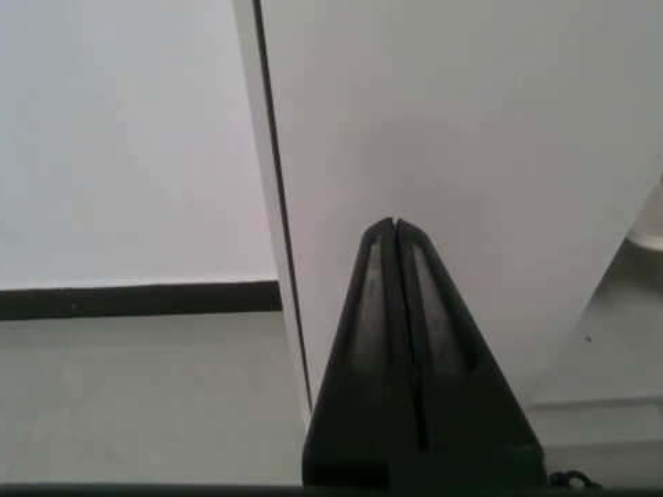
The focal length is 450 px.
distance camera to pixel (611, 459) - 0.559 metres
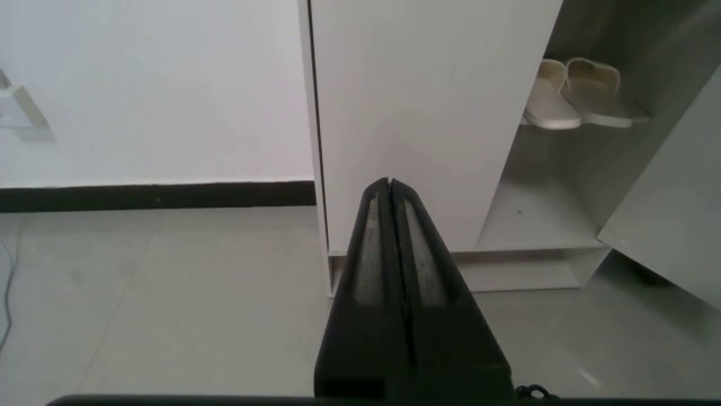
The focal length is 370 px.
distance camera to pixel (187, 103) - 0.661 metres
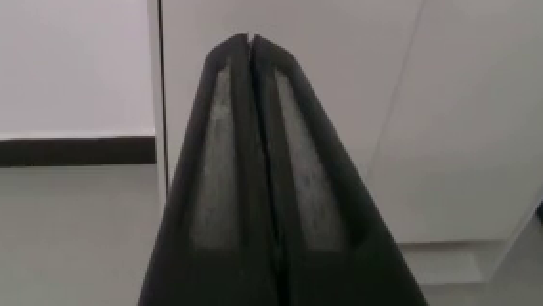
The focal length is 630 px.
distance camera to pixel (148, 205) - 1.023 metres
